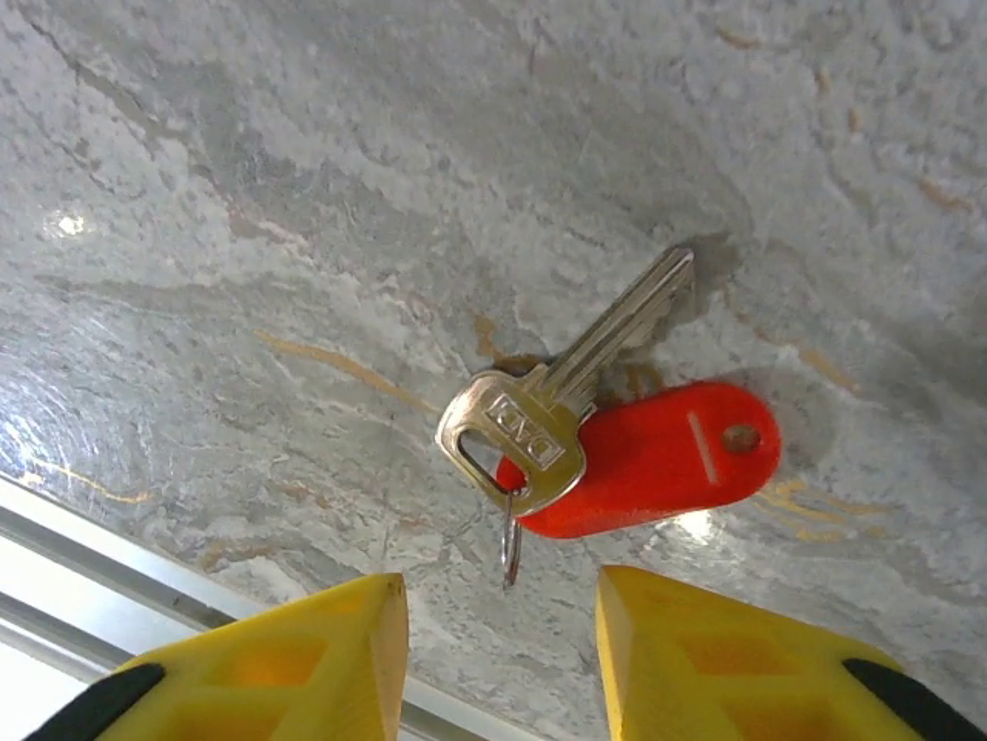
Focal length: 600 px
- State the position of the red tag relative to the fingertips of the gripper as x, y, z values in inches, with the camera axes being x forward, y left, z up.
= (0.2, -1.0, 0.9)
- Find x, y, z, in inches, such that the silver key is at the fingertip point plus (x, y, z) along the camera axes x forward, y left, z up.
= (0.2, -0.4, 1.2)
